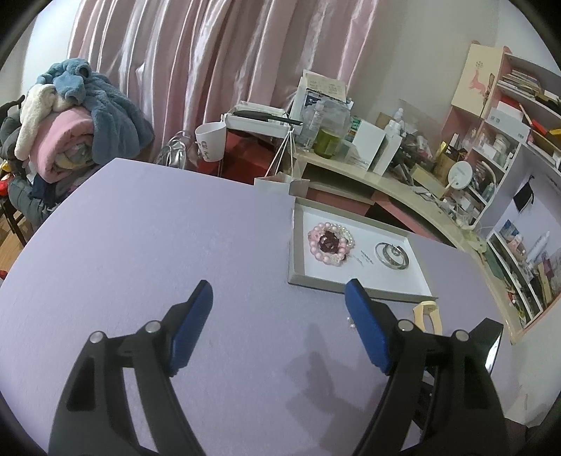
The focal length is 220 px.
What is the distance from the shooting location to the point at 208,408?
0.14 metres

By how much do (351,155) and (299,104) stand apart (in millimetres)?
286

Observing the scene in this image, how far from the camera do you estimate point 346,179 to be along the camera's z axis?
2.802 ft

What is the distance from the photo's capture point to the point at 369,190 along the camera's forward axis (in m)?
0.86

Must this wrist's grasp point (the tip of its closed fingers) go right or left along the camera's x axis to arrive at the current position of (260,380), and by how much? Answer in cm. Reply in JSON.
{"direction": "left", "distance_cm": 2.0}

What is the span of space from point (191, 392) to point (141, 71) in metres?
1.23

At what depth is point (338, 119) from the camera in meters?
0.71

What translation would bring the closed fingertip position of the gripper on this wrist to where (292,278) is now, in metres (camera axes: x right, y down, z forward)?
(0.017, 0.030, 0.151)

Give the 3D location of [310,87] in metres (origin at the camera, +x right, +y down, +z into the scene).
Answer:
(0.118, -0.544, 0.691)

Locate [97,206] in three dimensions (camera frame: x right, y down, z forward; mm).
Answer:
(-324, -41, 281)

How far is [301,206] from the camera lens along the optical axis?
423 millimetres

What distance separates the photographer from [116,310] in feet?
0.60

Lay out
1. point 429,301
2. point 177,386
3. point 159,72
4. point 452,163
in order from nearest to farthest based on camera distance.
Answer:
point 177,386, point 429,301, point 159,72, point 452,163

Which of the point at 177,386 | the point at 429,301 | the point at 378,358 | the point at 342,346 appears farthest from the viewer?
the point at 429,301

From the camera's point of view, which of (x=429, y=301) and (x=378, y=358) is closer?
(x=378, y=358)

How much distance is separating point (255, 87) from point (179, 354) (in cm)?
100.4

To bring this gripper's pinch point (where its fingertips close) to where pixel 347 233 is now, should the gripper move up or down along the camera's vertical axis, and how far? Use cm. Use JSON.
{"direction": "up", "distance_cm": 2.8}

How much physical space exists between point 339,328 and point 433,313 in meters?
0.20

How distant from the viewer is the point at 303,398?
176mm

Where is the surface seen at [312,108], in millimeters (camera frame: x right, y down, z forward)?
(115, -420, 664)

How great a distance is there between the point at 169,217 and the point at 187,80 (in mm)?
826

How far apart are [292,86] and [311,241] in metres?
0.85

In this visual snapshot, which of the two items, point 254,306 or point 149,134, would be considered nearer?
point 254,306

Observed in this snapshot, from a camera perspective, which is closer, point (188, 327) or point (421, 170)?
point (188, 327)

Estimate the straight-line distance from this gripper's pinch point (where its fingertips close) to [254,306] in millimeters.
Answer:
137

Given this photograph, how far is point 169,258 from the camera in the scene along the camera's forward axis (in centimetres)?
26.2

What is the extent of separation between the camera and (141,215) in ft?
0.99
